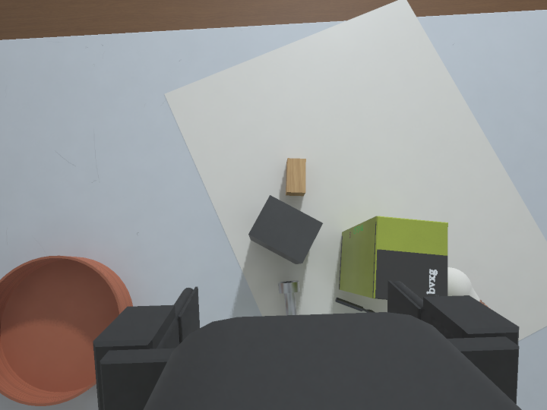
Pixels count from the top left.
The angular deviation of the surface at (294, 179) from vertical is 90 degrees.
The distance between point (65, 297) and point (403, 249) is 35.1 cm.
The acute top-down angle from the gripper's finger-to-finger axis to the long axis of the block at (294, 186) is 87 degrees.
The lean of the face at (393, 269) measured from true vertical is 90 degrees.
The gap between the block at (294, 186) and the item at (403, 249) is 6.0 cm.
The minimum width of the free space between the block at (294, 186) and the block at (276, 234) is 2.1 cm.
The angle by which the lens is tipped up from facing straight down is 10 degrees.
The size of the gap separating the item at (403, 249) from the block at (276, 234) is 3.3 cm.
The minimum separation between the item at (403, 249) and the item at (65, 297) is 22.6 cm.
